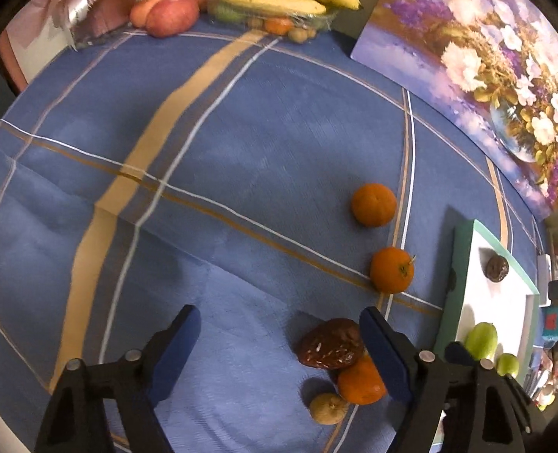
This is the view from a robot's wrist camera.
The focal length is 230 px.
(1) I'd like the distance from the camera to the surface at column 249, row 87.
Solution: 19.4 cm
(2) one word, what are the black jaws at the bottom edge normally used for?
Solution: gripping
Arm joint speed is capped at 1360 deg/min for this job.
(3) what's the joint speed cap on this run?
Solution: The joint speed cap is 1360 deg/min.
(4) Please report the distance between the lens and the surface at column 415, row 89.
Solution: 25.4 cm
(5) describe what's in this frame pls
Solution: A gripper's black fingers reach over a dark blue plaid cloth with several small round fruits on it, with a white tray holding more fruit at the right and a floral picture in the top right corner.
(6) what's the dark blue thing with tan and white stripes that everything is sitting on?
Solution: a plaid tablecloth
